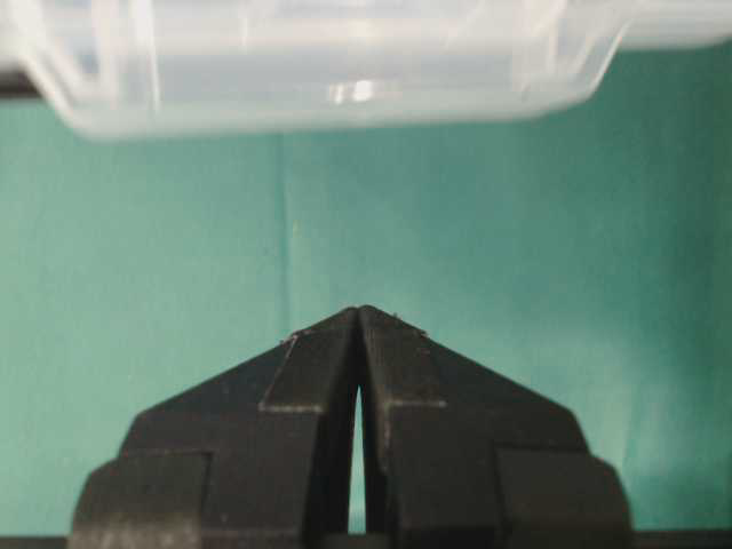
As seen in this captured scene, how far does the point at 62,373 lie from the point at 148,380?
3.2 centimetres

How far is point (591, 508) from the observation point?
7.2 cm

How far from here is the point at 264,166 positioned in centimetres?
28.8

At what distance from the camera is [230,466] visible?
7.6cm

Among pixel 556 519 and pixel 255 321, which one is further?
pixel 255 321

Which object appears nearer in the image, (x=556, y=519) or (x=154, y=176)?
(x=556, y=519)

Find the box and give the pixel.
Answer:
(333,69)

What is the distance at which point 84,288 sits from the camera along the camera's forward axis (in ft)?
0.929

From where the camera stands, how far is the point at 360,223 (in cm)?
30.1

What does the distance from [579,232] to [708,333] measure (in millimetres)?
83

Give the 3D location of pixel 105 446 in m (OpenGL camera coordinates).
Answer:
(-0.102, -0.065, -0.297)

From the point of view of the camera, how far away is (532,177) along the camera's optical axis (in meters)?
0.313

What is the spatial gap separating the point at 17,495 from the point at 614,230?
271 millimetres

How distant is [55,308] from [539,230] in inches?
7.80

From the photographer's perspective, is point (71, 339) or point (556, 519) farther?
point (71, 339)

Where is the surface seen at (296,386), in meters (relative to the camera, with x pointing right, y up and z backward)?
(-0.008, -0.013, -0.095)

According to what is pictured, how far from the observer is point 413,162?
11.85 inches

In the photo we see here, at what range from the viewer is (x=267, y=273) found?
297mm
